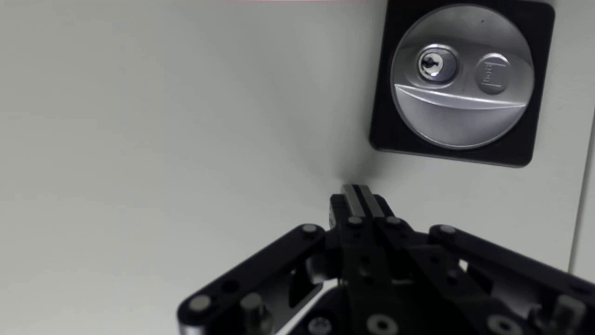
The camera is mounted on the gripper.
What's the camera's distance to the round silver lock handle at (458, 127)? Round it.
=> 7 inches
Compute the depth of the grey cabinet door at (186, 139) in camera coordinates. Round it.
=> 7 inches
what is distance between the point at (23, 171) and the point at (414, 84)
Round it.
=> 9 inches
The point at (418, 247) closer than the black square plate at (509, 155)? Answer yes or no.
=> yes
Estimate the distance between the camera and the point at (459, 155). Round it.
=> 7 inches
distance camera the point at (414, 84)
Round it.
=> 7 inches
Which sits closer to the camera, the point at (23, 171) or the point at (261, 321), in this frame?
=> the point at (261, 321)
Can you tell if the point at (155, 131) is more than 2.9 inches away from the camera? Answer yes or no.
=> yes
